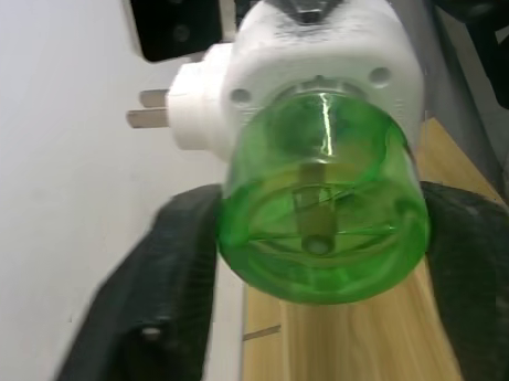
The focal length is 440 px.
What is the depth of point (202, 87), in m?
0.132
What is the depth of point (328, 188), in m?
0.085
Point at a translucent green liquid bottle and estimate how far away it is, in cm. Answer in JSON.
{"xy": [324, 219], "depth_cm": 8.8}
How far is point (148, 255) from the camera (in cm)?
7.1
